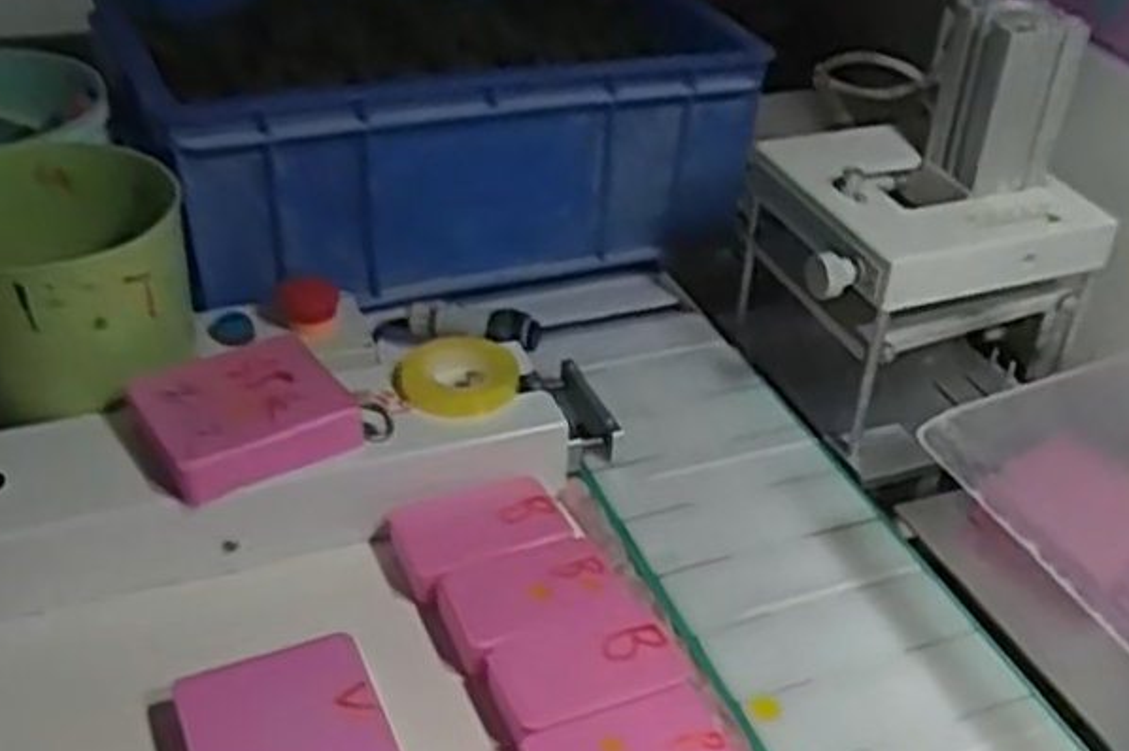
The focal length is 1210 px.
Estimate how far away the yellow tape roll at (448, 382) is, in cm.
55.0
